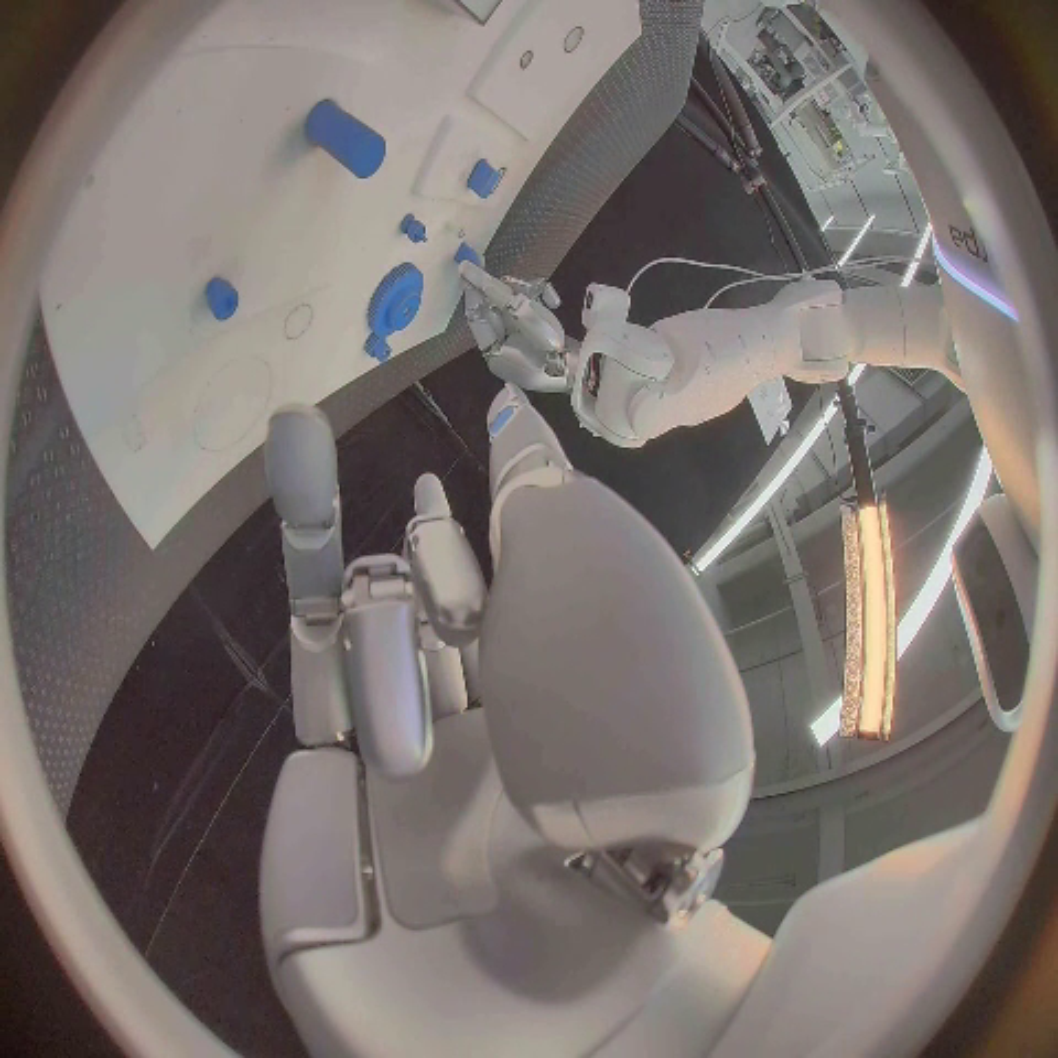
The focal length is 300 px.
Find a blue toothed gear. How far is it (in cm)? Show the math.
Pixel: (395, 303)
Endpoints: (370, 354), (413, 267)
Span in pixels = sqrt((413 - 370)**2 + (354 - 267)**2) = 97 px
Actual span ~ 7.7 cm
Distance = focal length * actual span / span in pixels = 300 * 7.7 / 97 = 23.8 cm
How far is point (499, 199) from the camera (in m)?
0.239
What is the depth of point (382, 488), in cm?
87.6
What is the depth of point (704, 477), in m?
1.068
